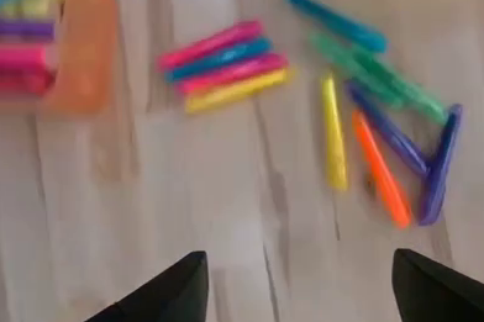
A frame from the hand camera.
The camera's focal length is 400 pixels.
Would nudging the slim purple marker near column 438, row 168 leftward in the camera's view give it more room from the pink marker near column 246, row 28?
no
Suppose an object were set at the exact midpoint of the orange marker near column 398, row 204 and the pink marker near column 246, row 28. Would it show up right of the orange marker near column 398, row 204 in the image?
no
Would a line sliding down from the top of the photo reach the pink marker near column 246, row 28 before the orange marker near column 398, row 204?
yes
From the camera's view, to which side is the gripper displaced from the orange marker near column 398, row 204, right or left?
left
